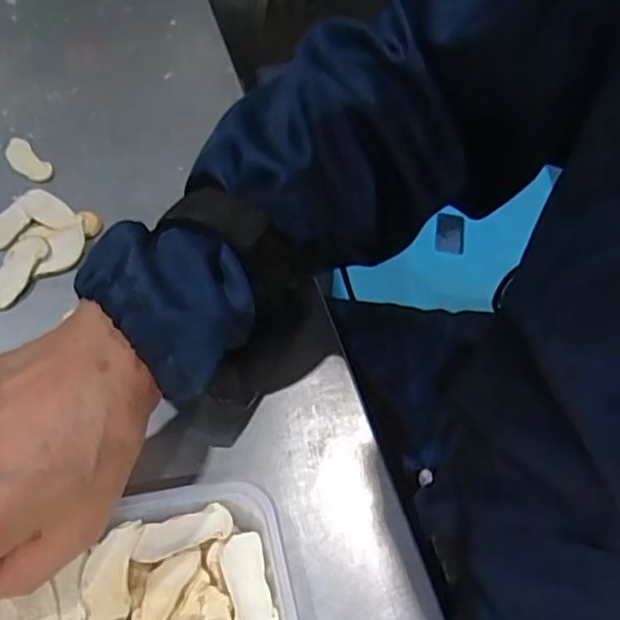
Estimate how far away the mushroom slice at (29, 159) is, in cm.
43.7
